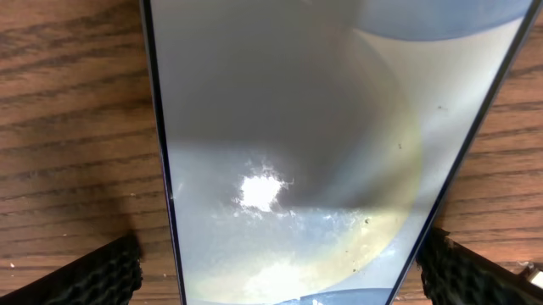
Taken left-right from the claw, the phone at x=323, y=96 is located 1.3 cm right.
